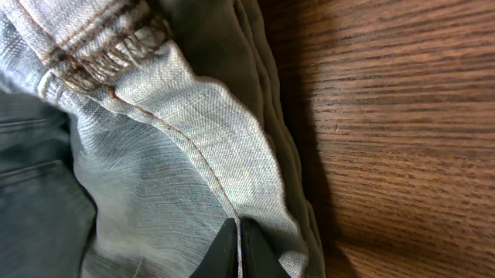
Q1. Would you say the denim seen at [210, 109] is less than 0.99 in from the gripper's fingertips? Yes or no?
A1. No

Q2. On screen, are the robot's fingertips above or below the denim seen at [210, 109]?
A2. Below

